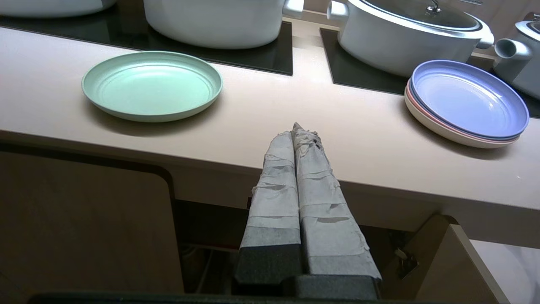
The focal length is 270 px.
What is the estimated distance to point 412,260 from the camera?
433 millimetres

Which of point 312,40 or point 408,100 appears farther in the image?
point 312,40

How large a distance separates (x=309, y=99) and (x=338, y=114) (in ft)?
0.193

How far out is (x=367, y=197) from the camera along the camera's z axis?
37.0 cm

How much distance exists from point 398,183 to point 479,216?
0.138 meters

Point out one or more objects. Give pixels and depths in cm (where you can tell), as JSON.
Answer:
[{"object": "dish", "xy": [152, 85], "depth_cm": 43.0}, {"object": "cabinet", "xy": [211, 228]}]

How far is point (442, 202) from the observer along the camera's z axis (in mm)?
360

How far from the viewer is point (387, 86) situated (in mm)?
555

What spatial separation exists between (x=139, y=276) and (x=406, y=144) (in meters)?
0.579

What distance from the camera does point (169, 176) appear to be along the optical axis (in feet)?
1.185

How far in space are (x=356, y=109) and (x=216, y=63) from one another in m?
0.279

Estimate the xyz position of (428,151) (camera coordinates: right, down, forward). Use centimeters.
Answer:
(24.3, -0.3, 41.7)

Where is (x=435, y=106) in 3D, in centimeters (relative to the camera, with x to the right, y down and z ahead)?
(28.2, -8.0, 46.2)

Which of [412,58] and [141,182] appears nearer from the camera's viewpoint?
[141,182]

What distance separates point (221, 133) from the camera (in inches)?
14.88

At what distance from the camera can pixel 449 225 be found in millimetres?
367

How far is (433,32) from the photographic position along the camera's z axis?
20.34 inches
